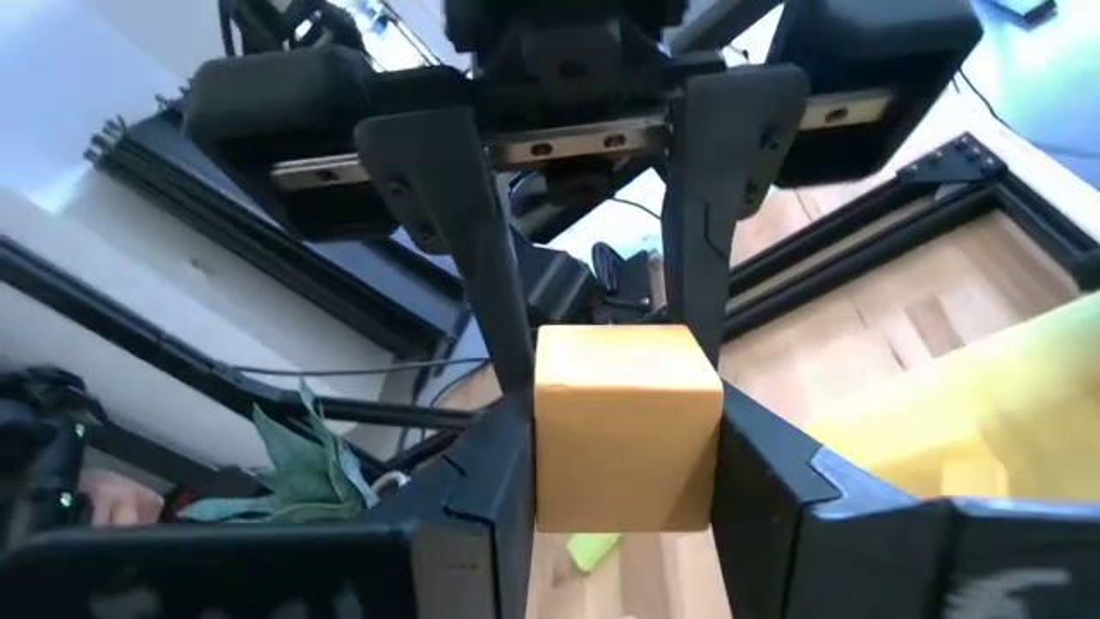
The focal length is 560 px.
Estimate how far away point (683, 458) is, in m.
0.091
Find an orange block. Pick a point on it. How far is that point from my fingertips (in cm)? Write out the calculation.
Where the fingertips would meet: at (615, 407), depth ≈ 10.9 cm
Orange block: at (554, 465), depth ≈ 9.3 cm
Forward = object depth - fingertip depth = 9.3 - 10.9 = -1.6 cm
Right of the fingertips ≈ -1.2 cm
Down from the fingertips ≈ 0.7 cm
Straight-line distance = sqrt(forward^2 + right^2 + down^2) = sqrt((-1.6)^2 + (-1.2)^2 + 0.7^2) = 2.1 cm
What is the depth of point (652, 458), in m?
0.092
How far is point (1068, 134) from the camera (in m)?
1.315
